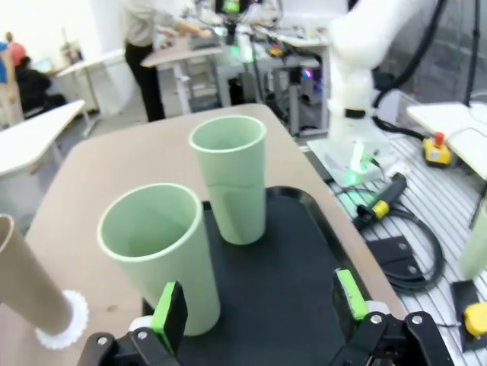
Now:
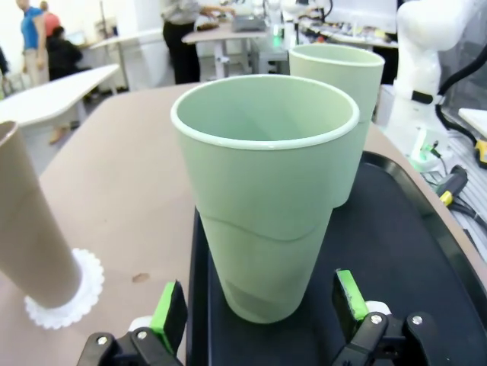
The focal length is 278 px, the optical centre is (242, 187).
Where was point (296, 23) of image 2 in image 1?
[251, 34]
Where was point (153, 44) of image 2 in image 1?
[118, 65]
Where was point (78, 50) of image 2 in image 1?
[46, 78]
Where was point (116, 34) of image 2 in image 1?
[81, 59]
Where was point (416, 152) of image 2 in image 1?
[355, 164]
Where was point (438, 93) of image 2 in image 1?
[372, 106]
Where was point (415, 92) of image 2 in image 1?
[347, 110]
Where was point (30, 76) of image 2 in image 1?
[3, 110]
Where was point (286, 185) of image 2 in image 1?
[155, 271]
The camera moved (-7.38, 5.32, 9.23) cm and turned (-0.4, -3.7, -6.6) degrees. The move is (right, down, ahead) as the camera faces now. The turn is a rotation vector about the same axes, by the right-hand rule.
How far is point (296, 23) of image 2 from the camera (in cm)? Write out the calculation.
Same point in image 1: (251, 34)
Lens distortion: too large to triangulate
Depth by eye ≈ 166.3 cm
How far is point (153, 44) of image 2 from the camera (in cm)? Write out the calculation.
Same point in image 1: (118, 65)
Lens distortion: too large to triangulate
Depth by eye ≈ 321.0 cm
